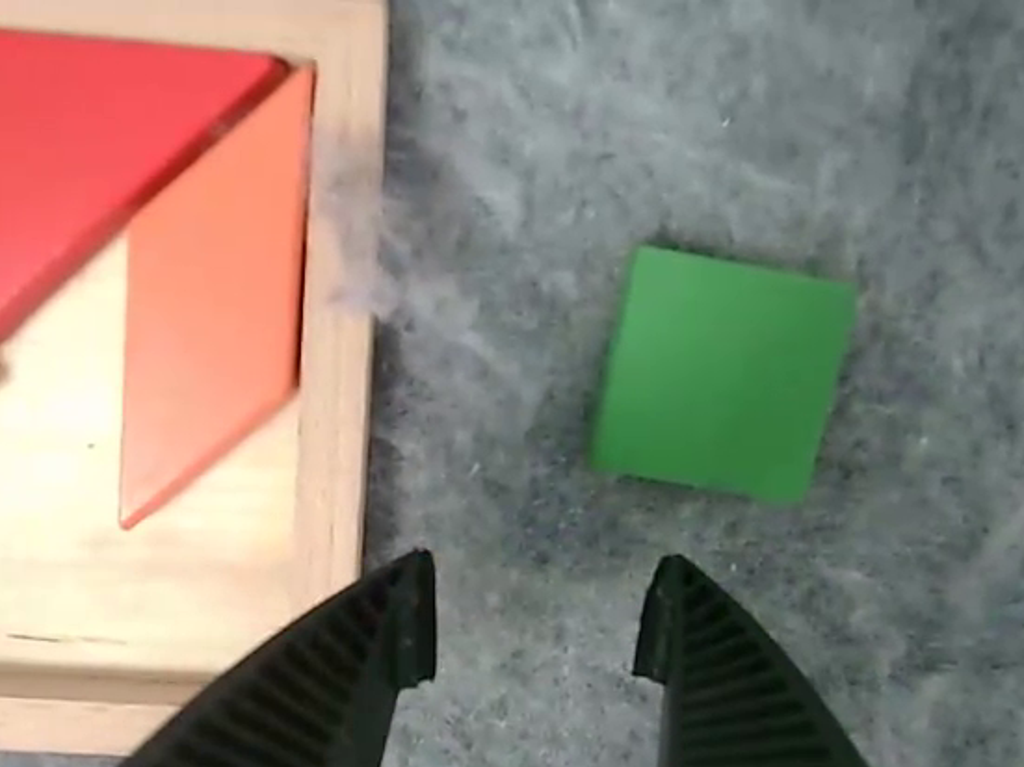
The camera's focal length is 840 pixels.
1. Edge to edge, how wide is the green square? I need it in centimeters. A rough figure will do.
Best guess: 4 cm.
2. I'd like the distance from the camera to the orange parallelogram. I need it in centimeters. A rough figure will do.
Looks like 14 cm.
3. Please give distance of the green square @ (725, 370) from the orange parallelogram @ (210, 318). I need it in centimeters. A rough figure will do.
Roughly 8 cm in a straight line.
